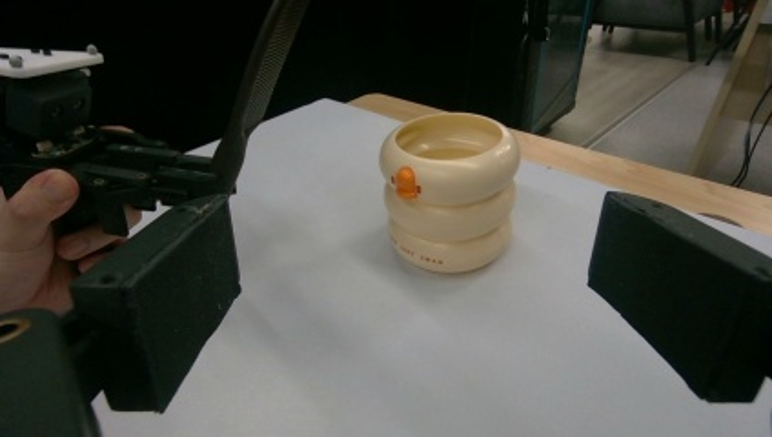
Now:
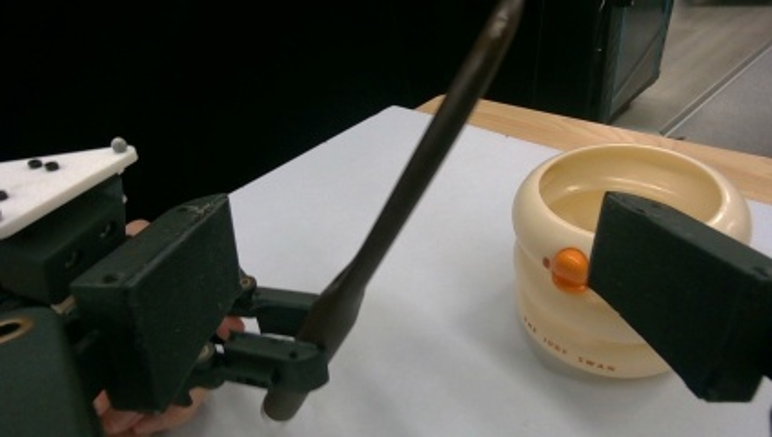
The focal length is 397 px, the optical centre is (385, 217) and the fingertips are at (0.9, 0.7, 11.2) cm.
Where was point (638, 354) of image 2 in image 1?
[458, 249]
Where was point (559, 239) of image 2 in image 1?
[400, 163]
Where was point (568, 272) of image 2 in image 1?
[404, 182]
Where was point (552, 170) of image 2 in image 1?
[410, 128]
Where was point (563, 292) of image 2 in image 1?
[403, 200]
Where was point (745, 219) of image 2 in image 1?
[510, 152]
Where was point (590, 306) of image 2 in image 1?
[421, 210]
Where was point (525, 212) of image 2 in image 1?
[384, 152]
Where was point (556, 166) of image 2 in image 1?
[413, 126]
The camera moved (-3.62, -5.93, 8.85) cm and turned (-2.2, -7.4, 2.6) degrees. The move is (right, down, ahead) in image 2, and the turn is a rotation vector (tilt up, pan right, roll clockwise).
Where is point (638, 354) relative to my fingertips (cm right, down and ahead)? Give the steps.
In image 1: (458, 249)
Lens distortion: small
Without the rotation = (458, 249) rotated by (2.2, 7.4, -2.6) degrees = (513, 230)
Disparity in x = 513 - 638 = -125 px
Pixels from centre = 513 - 385 = 128 px
Depth = (focal length * move right - pixels from centre * move ahead) / disparity = (397 * (-3.62) - 128 * 8.85) / (-125) = (-1437.14 - 1132.8) / (-125) = -2569.94 / (-125) = 20.6 cm
Right of the camera = (x - centre x) * depth / focal length = (638 - 385) * 20.6 / 397 = 13.1 cm
Down from the camera = (y - centre y) * depth / focal length = (354 - 217) * 20.6 / 397 = 7.1 cm
Offset = (right, down, depth) - fingertips = (13.1, 7.1, 20.6) - (0.9, 0.7, 11.2) = (12.2, 6.4, 9.4) cm
Between the fingers? no
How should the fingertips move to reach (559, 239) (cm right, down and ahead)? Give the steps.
In image 1: (400, 163)
Lens distortion: small
Without the rotation = (400, 163) rotated by (2.2, 7.4, -2.6) degrees = (449, 145)
Disparity in x = 449 - 559 = -110 px
Pixels from centre = 449 - 385 = 64 px
Depth = (focal length * move right - pixels from centre * move ahead) / disparity = (397 * (-3.62) - 64 * 8.85) / (-110) = (-1437.14 - 566.4) / (-110) = -2003.54 / (-110) = 18.2 cm
Right of the camera = (x - centre x) * depth / focal length = (559 - 385) * 18.2 / 397 = 8.0 cm
Down from the camera = (y - centre y) * depth / focal length = (239 - 217) * 18.2 / 397 = 1.0 cm
Offset = (right, down, depth) - fingertips = (8.0, 1.0, 18.2) - (0.9, 0.7, 11.2) = (7.1, 0.3, 7.0) cm
Between the fingers? no
